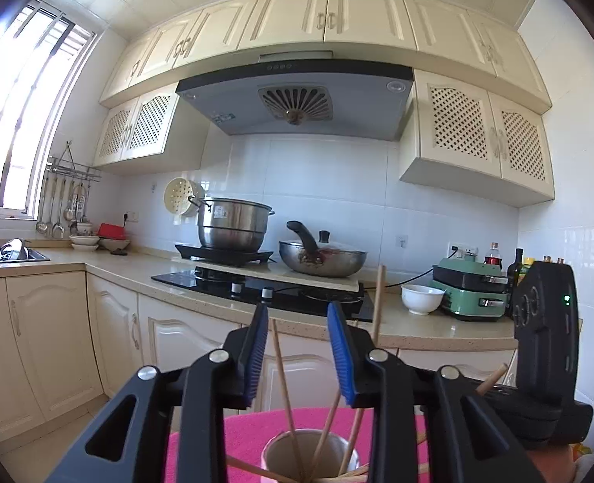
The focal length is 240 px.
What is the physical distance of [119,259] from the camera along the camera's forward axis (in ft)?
3.23

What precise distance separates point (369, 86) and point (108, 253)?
152.6 centimetres

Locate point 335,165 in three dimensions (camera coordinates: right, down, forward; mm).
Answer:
(185, -371, 1134)

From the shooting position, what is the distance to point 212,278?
87.0cm

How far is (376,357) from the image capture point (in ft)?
0.25

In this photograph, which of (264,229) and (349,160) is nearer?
(264,229)

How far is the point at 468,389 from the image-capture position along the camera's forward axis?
0.05m

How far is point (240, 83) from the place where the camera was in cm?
73.1

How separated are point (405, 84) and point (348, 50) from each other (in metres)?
0.33

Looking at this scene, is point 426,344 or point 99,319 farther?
point 99,319

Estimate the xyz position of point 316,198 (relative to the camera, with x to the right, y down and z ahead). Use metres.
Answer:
(0.092, -0.208, 1.151)

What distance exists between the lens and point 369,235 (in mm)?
1096

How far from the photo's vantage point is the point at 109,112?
113.8 cm

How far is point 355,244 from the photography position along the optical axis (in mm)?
1108

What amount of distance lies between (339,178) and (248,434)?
107.9 centimetres

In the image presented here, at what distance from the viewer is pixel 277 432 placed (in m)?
0.27

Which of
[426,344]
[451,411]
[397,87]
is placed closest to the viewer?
[451,411]

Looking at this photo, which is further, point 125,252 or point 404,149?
point 125,252

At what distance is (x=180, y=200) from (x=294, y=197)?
0.67 meters

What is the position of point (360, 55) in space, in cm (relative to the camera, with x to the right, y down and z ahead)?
(26.0, -77.1, 76.0)

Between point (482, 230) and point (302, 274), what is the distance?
961 millimetres

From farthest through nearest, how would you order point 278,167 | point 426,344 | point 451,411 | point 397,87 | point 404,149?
point 278,167 → point 404,149 → point 397,87 → point 426,344 → point 451,411

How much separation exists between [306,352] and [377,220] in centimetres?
73.8
